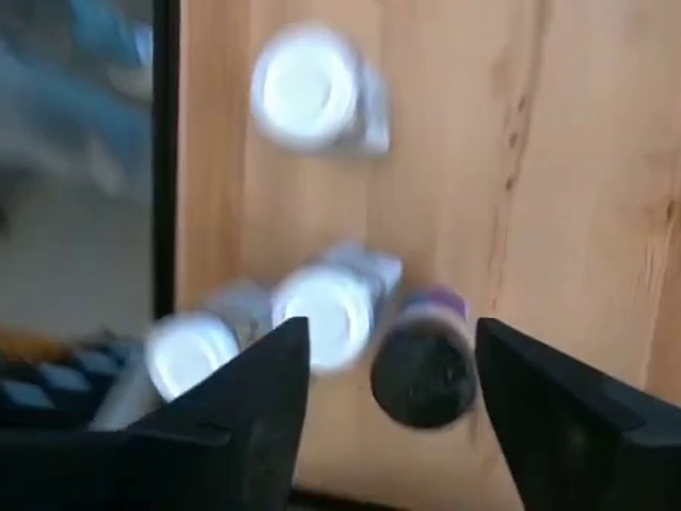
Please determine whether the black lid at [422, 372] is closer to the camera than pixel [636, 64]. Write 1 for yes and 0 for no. 1
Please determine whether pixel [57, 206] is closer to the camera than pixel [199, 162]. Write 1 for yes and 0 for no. 0
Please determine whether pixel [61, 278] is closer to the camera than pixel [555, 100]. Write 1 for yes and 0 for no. 0
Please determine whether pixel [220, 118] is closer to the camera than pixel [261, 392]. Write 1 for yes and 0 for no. 0
